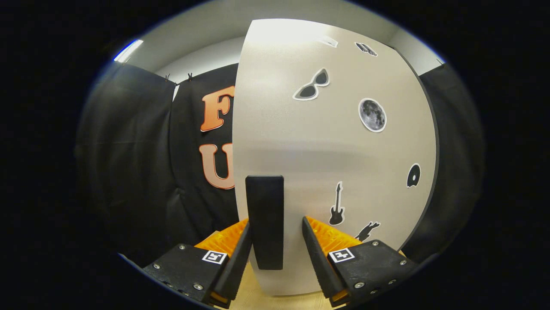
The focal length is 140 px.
1. Which one is more in the foreground, point (161, 198) or point (262, 207)? Answer in JSON.
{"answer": "point (262, 207)"}
2. Which one is more in the foreground, point (161, 132) or point (300, 246)? Answer in JSON.
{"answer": "point (300, 246)"}
3. distance from camera to point (225, 200) (centimetres)? Answer in JSON.
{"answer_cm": 76.1}
4. How far is point (159, 149) from me, looking through this camera (centimetres)? Answer in JSON.
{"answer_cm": 70.3}
5. Estimate how far from the lens point (217, 144) is. [centimetres] Answer in JSON.
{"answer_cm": 73.0}
6. I'd like to know the distance between point (225, 200) and point (300, 246). [centimetres] Answer in JSON.
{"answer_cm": 72.0}
